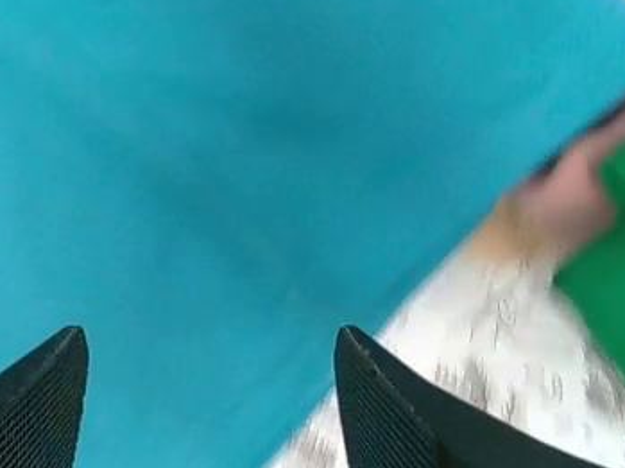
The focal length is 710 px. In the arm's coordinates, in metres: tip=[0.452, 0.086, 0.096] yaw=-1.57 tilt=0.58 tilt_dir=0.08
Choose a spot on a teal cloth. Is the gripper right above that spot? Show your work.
Teal cloth: at (176, 85)
Spot straight below the gripper: (225, 242)
Offset right in the picture ≈ -0.015 m
Offset up in the picture ≈ 0.048 m
Picture right, in the arm's axes = (cos(yaw), sin(yaw)) = (cos(-1.57), sin(-1.57)) = (0.001, -1.000)
Picture up, in the arm's axes = (-sin(yaw), cos(yaw)) = (1.000, 0.001)
Move = offset right × picture right + offset up × picture up = -0.015 × (0.001, -1.000) + 0.048 × (1.000, 0.001) = (0.048, 0.015) m
Target = tip + move = (0.452, 0.086) + (0.048, 0.015) = (0.500, 0.101) m
Length of the move = √(0.048² + 0.015²) = 0.050 m
Lined up (within 0.02 m)? 0.050 ≥ 0.02, so no
